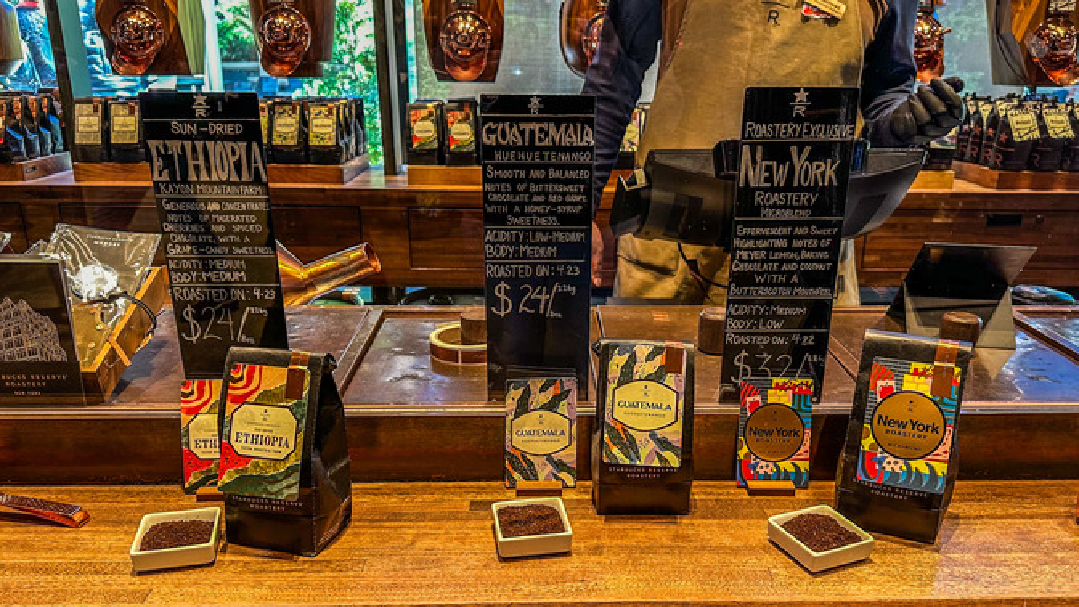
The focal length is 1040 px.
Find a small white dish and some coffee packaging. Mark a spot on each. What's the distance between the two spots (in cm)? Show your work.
Small white dish: at (811, 554), depth ≈ 107.2 cm
Coffee packaging: at (903, 435), depth ≈ 110.8 cm
Offset across the image ≈ 16.0 cm
Depth offset = 110.8 - 107.2 = 3.6 cm
Straight-line distance = √(offset across the image² + depth offset²) = √(16.0² + 3.6²) = 16.4 cm
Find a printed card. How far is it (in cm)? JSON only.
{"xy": [540, 431], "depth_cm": 120.8}
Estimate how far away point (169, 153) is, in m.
1.12
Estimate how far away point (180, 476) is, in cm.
123.9
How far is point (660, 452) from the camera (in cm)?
114.3
